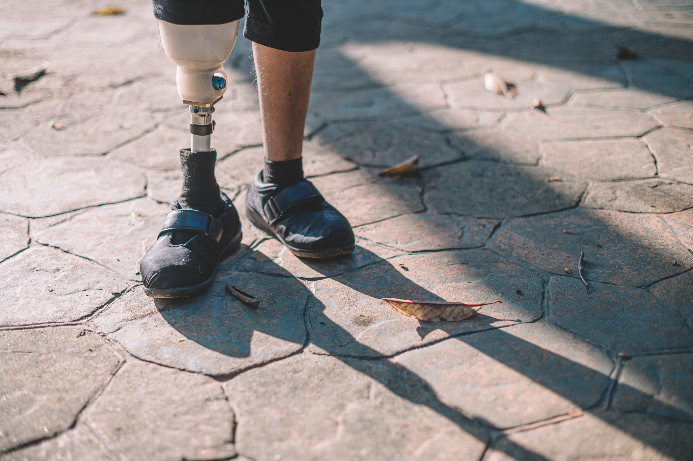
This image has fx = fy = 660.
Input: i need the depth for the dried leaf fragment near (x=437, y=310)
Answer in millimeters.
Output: about 885 mm
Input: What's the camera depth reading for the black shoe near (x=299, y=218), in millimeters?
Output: about 1035 mm
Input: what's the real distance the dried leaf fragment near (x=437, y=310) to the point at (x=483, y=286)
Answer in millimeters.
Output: about 107 mm
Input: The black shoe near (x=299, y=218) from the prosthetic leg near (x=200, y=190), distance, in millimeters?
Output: about 159 mm
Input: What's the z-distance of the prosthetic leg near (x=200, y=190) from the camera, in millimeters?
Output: about 989 mm
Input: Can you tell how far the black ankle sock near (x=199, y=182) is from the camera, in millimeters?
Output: about 983 mm
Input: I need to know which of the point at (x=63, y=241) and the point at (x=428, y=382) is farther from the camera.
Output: the point at (x=63, y=241)
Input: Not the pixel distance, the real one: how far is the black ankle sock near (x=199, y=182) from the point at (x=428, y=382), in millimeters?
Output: about 452 mm
